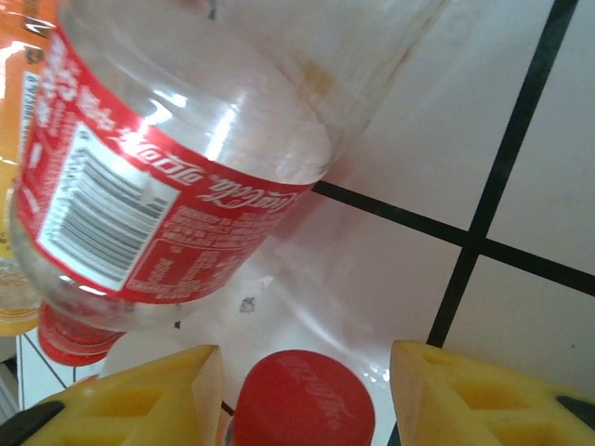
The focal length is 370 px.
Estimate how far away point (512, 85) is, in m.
0.07
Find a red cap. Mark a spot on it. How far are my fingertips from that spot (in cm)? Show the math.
Where the fingertips would meet: pixel (305, 362), depth ~ 9.3 cm
Red cap: pixel (302, 409), depth ~ 7.3 cm
Ahead = object depth - fingertip depth = 7.3 - 9.3 = -2.0 cm
Right of the fingertips ~ -0.1 cm
Down from the fingertips ~ 0.2 cm
Distance = sqrt(ahead**2 + right**2 + down**2) = sqrt((-2.0)**2 + (-0.1)**2 + 0.2**2) = 2.0 cm
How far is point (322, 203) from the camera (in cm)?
10.7
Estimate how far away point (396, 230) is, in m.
0.09
